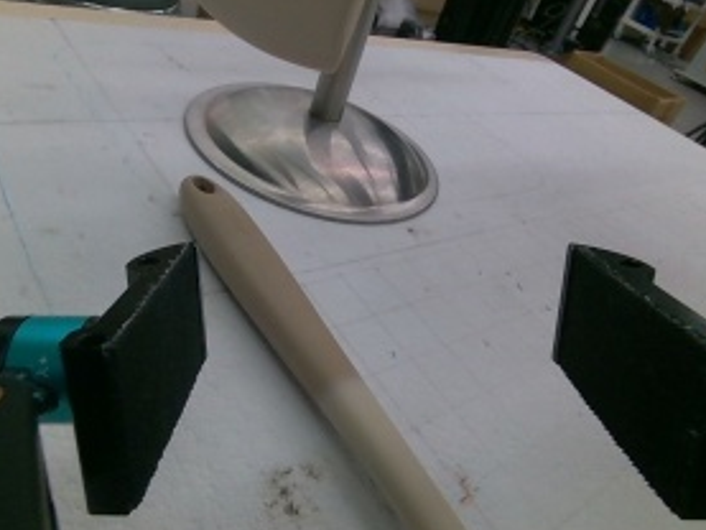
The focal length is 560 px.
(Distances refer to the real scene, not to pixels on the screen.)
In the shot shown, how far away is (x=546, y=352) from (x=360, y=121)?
0.183 meters

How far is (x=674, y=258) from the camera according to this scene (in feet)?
1.169

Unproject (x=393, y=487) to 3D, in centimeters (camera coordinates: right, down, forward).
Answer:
(1.1, 6.0, 15.1)

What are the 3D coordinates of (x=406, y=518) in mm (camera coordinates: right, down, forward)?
(14, 67, 148)

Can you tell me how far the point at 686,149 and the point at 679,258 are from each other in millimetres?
285

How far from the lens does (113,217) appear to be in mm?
216

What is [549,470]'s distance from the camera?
19.1 centimetres

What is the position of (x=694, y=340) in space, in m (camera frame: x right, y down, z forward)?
(0.044, 0.010, 0.073)

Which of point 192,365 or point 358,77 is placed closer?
point 192,365

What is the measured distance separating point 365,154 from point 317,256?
9.9 cm

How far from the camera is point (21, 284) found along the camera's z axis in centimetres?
17.7

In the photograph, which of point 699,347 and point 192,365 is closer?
point 699,347

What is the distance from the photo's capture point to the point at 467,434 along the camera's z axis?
19.1 cm

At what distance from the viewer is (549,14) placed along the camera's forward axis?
3536 millimetres

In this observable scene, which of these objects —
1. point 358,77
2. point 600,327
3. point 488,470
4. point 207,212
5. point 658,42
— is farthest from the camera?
point 658,42

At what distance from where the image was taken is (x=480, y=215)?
0.318 meters

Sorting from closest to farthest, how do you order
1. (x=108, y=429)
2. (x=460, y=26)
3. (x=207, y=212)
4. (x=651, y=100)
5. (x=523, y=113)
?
(x=108, y=429)
(x=207, y=212)
(x=523, y=113)
(x=651, y=100)
(x=460, y=26)

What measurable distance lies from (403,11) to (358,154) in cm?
236.5

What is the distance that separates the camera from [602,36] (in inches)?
142.27

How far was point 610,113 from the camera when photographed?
1.963 ft

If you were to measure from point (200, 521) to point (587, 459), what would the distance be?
136 millimetres

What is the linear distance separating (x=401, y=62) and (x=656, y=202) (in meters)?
0.242

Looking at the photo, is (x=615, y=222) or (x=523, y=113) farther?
(x=523, y=113)
